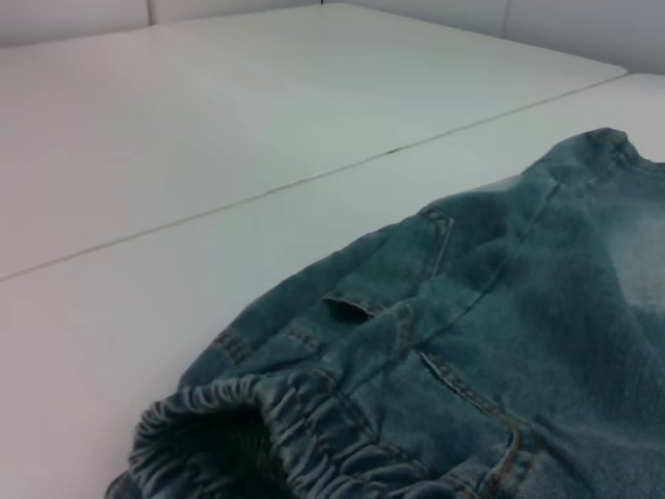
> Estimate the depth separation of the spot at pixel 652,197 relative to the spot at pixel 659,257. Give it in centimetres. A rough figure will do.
8cm
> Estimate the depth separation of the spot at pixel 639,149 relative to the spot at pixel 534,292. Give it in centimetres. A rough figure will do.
26cm
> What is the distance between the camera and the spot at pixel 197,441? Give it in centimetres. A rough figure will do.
26cm
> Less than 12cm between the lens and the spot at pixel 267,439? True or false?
false
